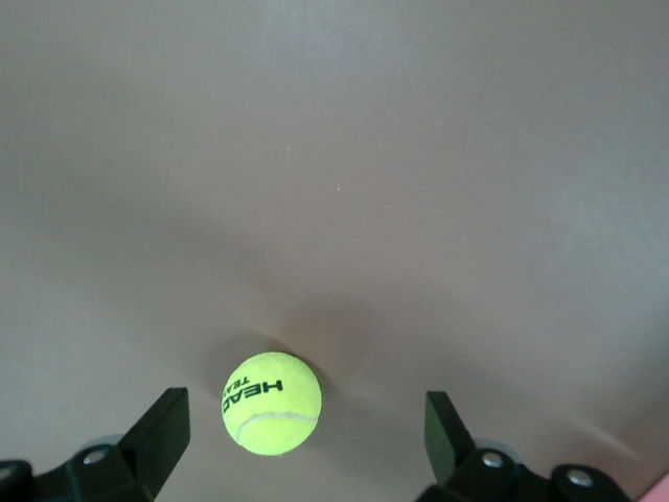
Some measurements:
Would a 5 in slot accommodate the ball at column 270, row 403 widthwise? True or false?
true
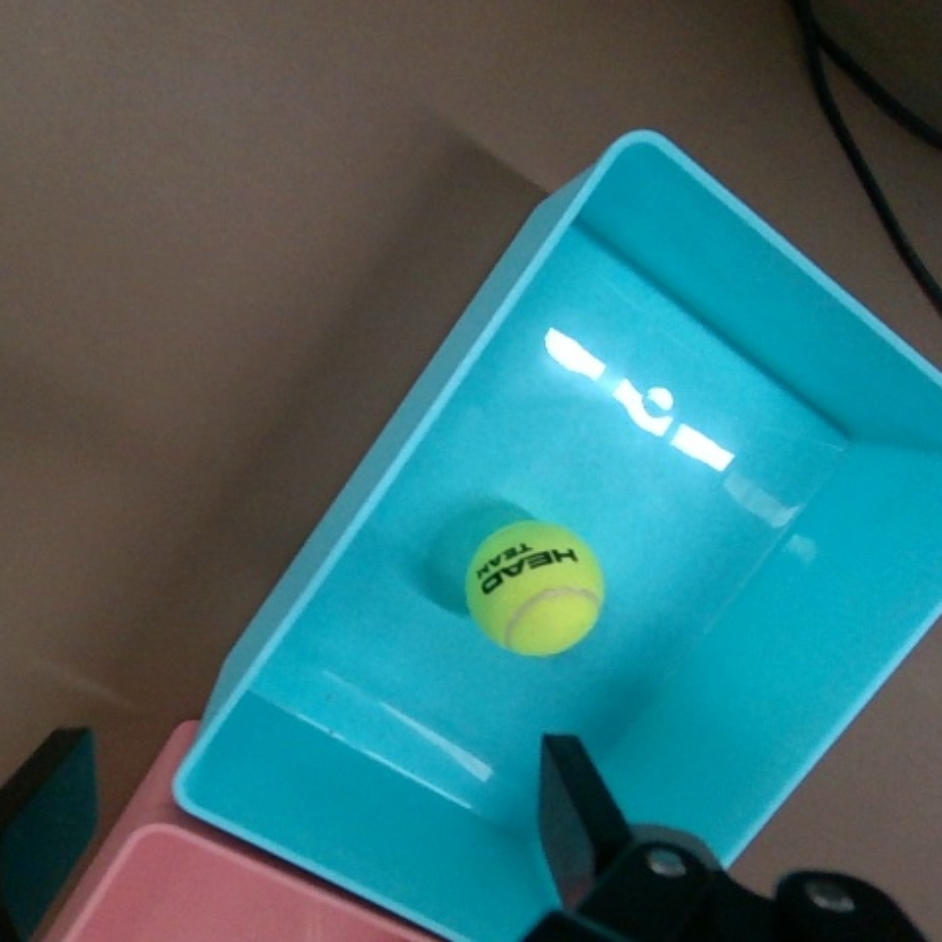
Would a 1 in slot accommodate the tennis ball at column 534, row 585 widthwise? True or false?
false
